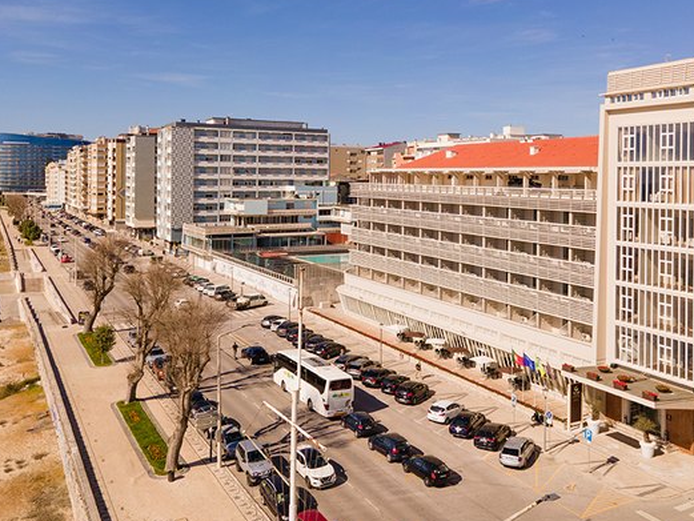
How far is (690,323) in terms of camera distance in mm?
40018

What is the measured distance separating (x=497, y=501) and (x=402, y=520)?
17.7 feet

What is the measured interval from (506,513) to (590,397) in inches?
630

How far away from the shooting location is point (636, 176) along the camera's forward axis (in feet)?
140

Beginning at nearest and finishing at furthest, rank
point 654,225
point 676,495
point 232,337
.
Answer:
point 676,495 → point 654,225 → point 232,337

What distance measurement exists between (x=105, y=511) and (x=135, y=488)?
2708 millimetres

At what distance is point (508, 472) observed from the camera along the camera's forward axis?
38307 mm

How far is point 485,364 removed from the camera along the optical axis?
2189 inches

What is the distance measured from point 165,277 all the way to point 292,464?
40760 millimetres

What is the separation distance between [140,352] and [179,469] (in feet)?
50.0

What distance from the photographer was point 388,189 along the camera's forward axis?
72.8 metres

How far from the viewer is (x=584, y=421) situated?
146ft

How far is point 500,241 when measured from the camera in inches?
2282

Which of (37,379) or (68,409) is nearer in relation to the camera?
(68,409)

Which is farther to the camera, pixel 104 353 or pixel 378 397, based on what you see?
pixel 104 353

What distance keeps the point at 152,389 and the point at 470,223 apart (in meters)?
30.6

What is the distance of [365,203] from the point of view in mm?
77519

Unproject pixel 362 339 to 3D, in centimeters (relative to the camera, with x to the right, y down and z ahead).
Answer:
(169, 813, 6964)

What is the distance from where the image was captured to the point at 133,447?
42637mm

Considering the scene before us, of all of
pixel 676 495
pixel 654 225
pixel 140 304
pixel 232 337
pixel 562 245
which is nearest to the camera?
pixel 676 495

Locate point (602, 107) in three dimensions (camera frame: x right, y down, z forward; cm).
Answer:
(1737, -1040, 4464)

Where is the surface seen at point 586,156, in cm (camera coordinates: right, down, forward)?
(1900, -823, 5219)

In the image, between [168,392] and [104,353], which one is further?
[104,353]
